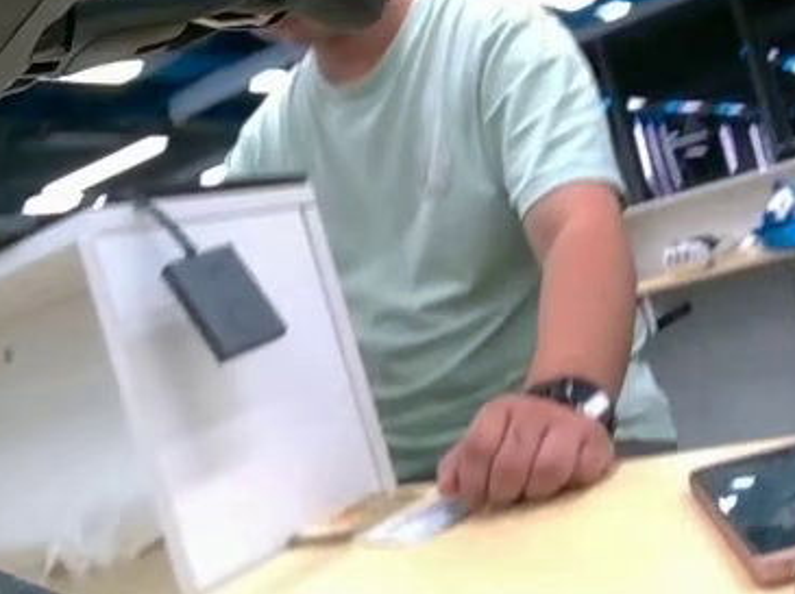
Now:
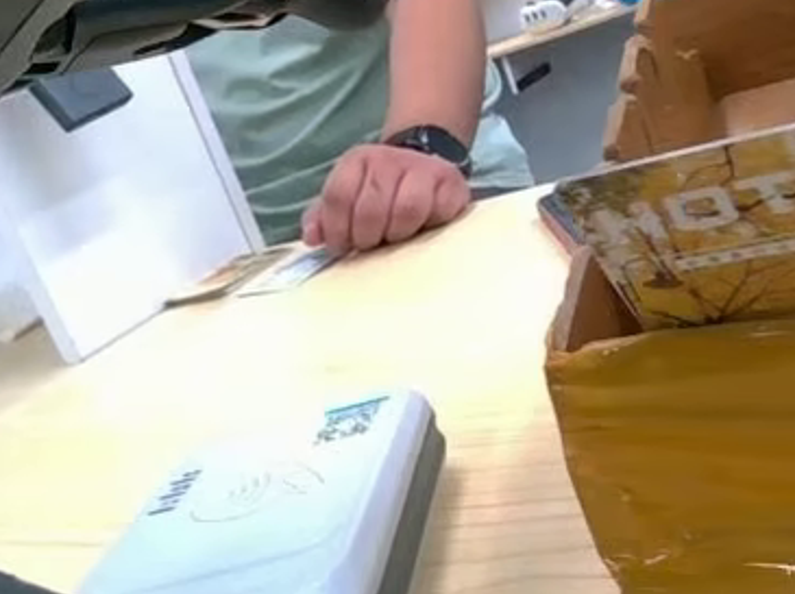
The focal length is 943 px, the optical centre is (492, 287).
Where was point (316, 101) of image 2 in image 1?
[462, 337]
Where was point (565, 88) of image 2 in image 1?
[702, 328]
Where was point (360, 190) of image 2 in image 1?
[501, 443]
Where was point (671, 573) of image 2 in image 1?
out of view
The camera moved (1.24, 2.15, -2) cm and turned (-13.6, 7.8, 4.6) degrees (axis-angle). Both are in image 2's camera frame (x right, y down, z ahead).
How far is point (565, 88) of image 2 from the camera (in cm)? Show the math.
Same point in image 1: (702, 328)
Lens distortion: small
With the camera's turn undone = (702, 328) rotated by (13.6, -7.8, -4.6) degrees = (566, 91)
Parallax in y = 91 - 88 = 3 px, too small to triangulate
Depth by eye ≈ 313.0 cm
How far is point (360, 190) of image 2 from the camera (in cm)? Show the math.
Same point in image 1: (501, 443)
Lens distortion: small
With the camera's turn undone = (501, 443) rotated by (13.6, -7.8, -4.6) degrees = (376, 222)
Parallax in y = 222 - 190 = 32 px
Pixels from centre = 222 - 287 = -65 px
Depth = (focal length · move down - pixels from centre · move ahead) / parallax = (943 · 2.15 - (-65) · (-2)) / 32 = (2027.45 - 130) / 32 = 1897.45 / 32 = 59.3 cm
